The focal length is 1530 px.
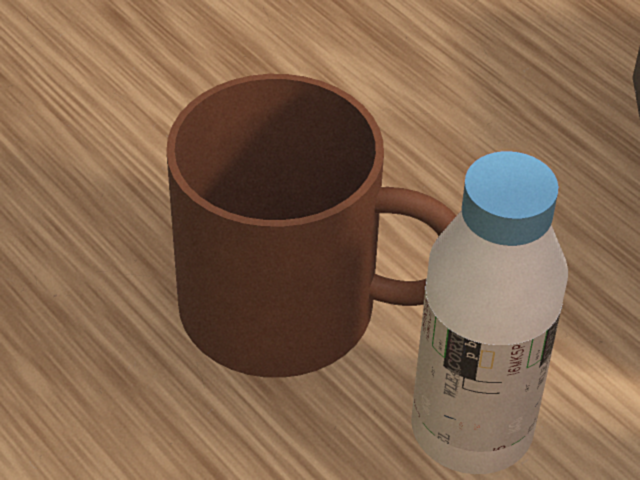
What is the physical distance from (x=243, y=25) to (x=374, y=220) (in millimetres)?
206

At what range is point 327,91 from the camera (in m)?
0.585

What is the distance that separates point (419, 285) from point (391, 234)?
0.061 metres

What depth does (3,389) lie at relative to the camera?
0.595 meters

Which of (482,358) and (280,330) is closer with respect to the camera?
(482,358)

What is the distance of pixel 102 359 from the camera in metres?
0.605

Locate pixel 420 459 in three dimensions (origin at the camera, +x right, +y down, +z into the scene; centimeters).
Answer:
(3.8, 8.3, 57.7)

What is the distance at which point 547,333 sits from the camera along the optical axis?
522mm

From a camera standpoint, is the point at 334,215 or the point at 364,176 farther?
the point at 364,176

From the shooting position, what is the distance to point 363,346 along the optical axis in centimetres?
61.2

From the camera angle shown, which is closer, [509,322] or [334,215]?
[509,322]

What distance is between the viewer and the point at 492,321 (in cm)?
50.6

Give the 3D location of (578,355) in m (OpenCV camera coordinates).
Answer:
(0.104, 0.046, 0.612)

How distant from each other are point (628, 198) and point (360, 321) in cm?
14.5

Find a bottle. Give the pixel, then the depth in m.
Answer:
(490, 317), 0.505 m

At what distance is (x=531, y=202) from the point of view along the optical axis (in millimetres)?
486

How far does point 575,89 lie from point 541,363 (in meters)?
0.220

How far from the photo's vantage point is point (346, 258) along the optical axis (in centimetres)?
56.4
